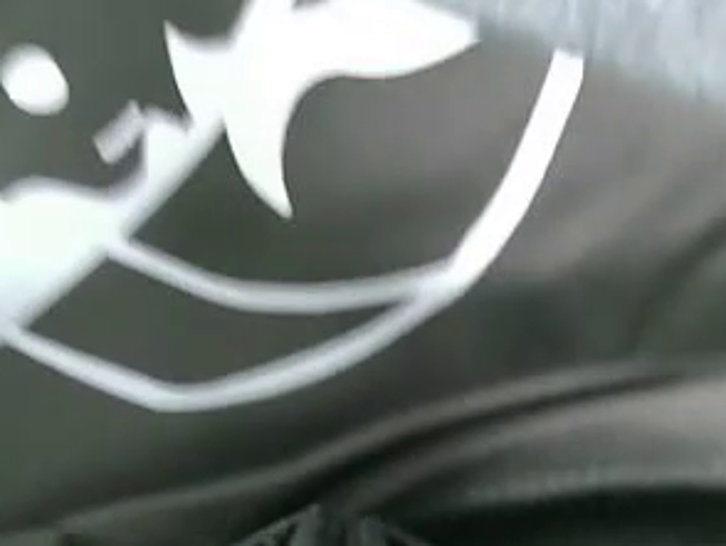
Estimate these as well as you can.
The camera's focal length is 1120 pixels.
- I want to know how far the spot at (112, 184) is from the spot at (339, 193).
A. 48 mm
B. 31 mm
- B.
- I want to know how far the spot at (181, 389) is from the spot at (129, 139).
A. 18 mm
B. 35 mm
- B.
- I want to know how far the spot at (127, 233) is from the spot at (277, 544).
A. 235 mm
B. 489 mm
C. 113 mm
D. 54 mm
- D.
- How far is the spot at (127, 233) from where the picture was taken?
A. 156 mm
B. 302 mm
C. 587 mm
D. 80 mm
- A.
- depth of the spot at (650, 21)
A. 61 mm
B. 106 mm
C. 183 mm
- C.
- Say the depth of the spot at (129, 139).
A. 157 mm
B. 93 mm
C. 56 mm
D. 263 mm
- A.
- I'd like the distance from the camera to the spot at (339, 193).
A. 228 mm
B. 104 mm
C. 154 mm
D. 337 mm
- C.
